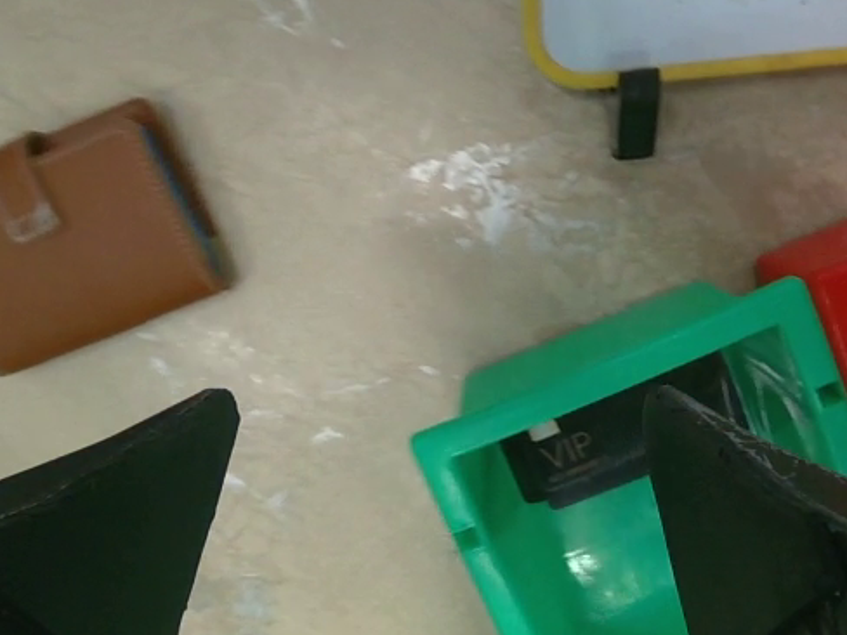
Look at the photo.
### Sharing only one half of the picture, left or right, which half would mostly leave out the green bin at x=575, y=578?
Left

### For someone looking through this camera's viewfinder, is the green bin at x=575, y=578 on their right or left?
Right

